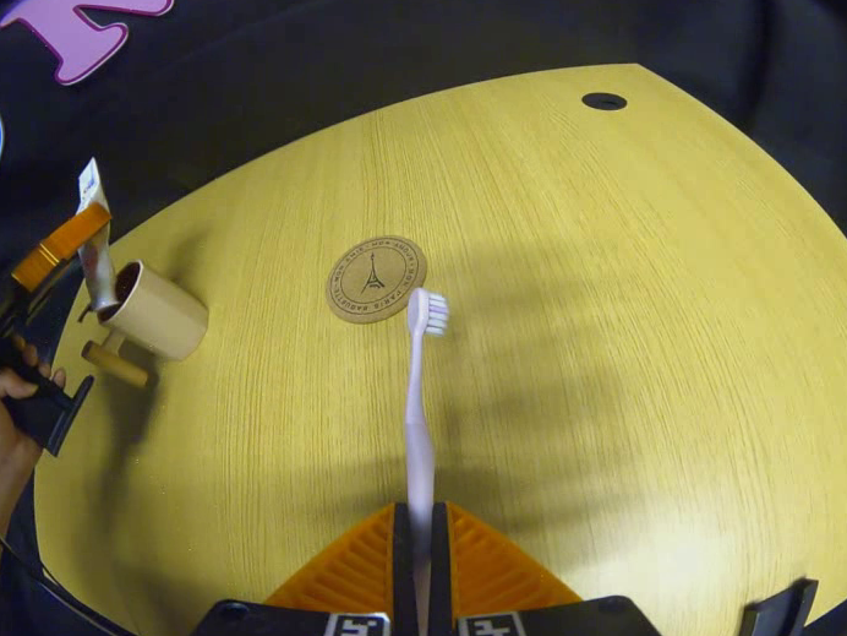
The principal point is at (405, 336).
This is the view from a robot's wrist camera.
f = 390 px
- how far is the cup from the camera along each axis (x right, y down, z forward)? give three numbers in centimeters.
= (-22.8, -2.3, 31.7)
